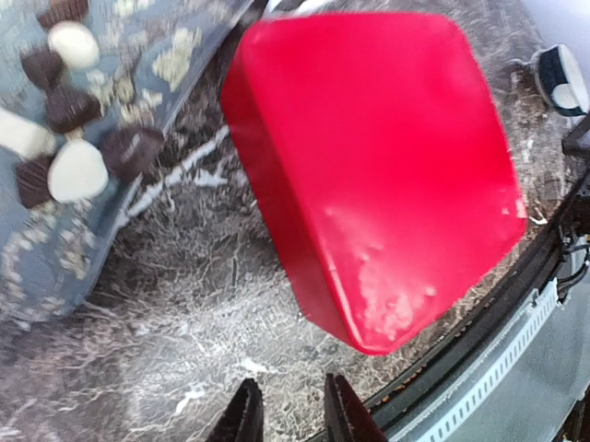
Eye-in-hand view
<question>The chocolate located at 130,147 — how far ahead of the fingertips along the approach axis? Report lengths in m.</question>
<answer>Looks like 0.084 meters.</answer>
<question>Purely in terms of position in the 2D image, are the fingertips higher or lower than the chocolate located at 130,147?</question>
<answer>The fingertips are lower in the 2D image.</answer>
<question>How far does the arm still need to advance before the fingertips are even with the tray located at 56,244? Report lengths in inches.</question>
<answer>2.7 inches ahead.</answer>
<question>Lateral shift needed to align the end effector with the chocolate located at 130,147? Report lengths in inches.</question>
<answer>Probably 3.2 inches to the left.</answer>
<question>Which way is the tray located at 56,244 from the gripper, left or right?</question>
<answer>Left!</answer>
